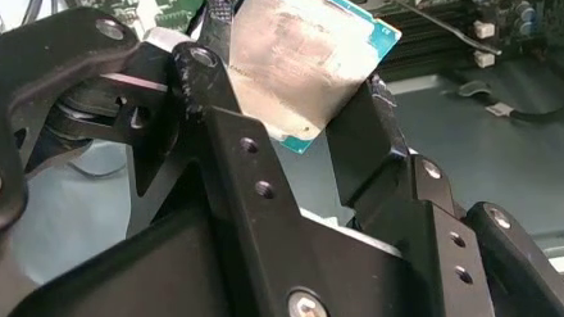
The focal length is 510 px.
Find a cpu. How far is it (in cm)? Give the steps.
Pixel: (310, 58)
Endpoints: (232, 23), (353, 94)
Span in pixels = sqrt((353 - 232)^2 + (94 - 23)^2) = 140 px
True span ≈ 4.1 cm
Depth = focal length * true span / span in pixels = 510 * 4.1 / 140 = 14.9 cm
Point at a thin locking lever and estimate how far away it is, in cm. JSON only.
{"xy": [445, 25], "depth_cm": 29.7}
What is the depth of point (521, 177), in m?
0.24
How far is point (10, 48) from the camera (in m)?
0.08
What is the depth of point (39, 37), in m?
0.09
